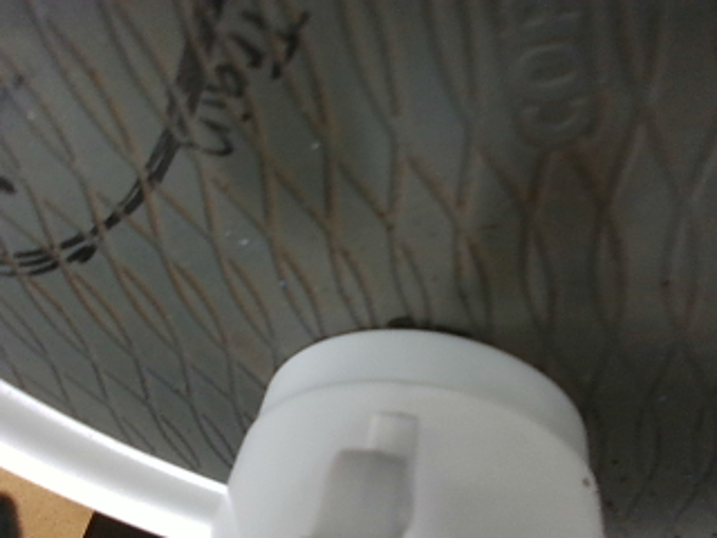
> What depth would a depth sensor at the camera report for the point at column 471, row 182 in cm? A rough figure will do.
9
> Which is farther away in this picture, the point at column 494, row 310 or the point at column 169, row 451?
point at column 169, row 451
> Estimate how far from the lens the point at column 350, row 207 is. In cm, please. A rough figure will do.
10
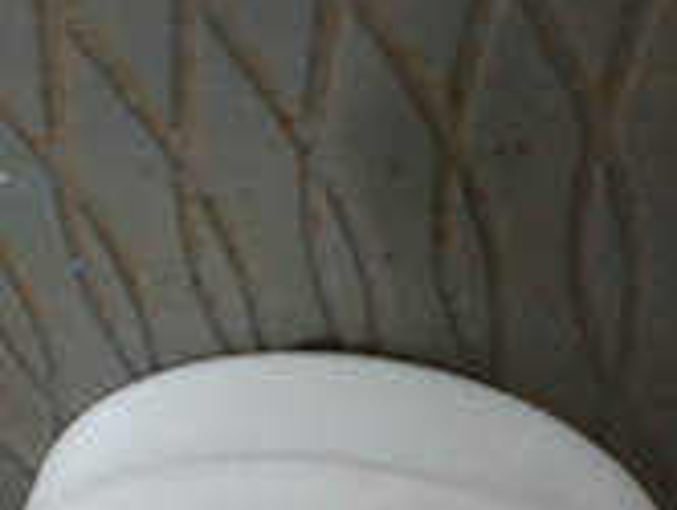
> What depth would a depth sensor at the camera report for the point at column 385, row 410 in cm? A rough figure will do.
10
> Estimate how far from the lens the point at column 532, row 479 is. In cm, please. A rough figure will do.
11
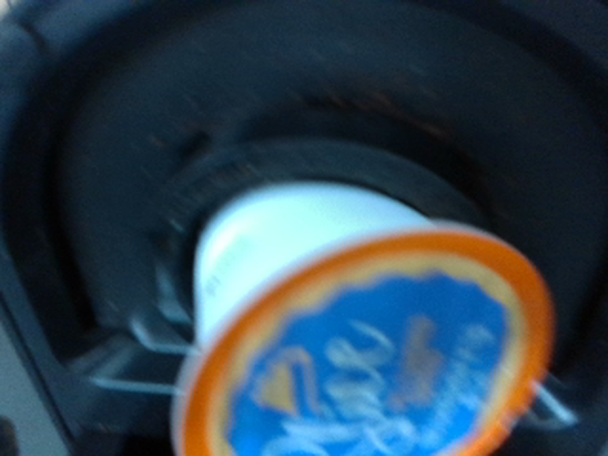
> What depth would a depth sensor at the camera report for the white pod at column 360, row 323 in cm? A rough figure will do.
7
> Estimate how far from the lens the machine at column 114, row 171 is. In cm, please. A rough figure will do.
9
